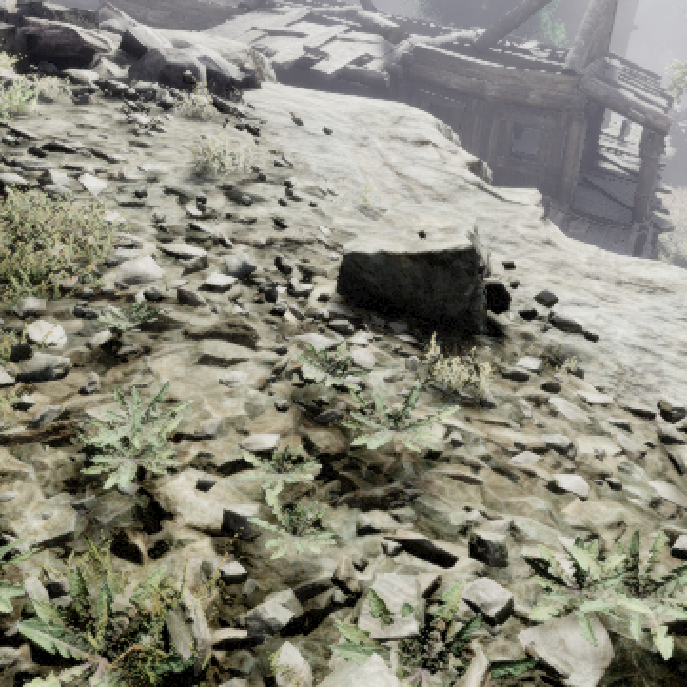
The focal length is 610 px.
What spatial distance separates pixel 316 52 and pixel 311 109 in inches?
329

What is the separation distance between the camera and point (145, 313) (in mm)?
2444

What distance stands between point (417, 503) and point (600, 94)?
15.3 metres

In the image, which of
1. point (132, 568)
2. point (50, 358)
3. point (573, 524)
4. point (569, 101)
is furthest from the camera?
point (569, 101)

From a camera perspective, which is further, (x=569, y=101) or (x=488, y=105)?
(x=488, y=105)

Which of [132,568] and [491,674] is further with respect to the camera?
[132,568]

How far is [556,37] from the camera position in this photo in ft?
88.7

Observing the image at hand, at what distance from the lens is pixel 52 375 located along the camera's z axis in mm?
2037

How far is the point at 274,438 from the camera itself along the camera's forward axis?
6.23 feet

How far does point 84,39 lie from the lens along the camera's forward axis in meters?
5.81

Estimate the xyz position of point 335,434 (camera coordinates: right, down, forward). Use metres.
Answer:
(-0.02, 0.29, 1.97)

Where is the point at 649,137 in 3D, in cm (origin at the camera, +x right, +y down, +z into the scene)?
(761, -510, 1432)

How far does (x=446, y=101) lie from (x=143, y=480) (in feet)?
52.8

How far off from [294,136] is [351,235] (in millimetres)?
2269

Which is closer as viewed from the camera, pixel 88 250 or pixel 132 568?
pixel 132 568

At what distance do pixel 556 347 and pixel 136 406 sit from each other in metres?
1.89

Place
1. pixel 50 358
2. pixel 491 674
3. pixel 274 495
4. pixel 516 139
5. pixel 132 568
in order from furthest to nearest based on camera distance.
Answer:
pixel 516 139 > pixel 50 358 > pixel 274 495 > pixel 132 568 > pixel 491 674

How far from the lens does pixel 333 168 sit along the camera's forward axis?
4.74m

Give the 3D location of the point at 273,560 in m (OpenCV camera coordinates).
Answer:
(-0.17, 0.54, 1.53)

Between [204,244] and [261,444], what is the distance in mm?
1449

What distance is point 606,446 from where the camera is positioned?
7.23 feet

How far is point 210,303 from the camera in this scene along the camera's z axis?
8.36 feet

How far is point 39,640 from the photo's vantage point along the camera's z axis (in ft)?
4.10
